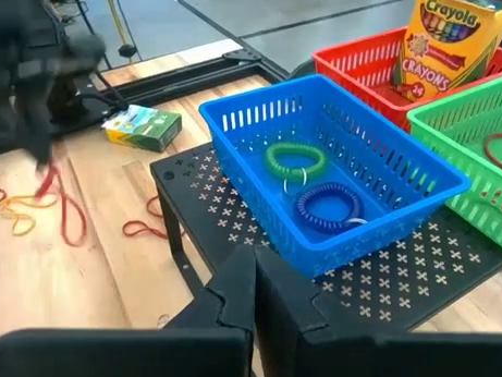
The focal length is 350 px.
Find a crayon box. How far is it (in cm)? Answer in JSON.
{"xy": [457, 27], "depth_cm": 29.2}
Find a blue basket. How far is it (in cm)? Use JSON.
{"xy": [303, 110], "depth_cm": 30.3}
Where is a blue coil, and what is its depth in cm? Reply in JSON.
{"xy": [333, 190], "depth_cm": 26.5}
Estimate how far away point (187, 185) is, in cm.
28.9
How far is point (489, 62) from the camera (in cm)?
30.1
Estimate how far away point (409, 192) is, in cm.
23.4
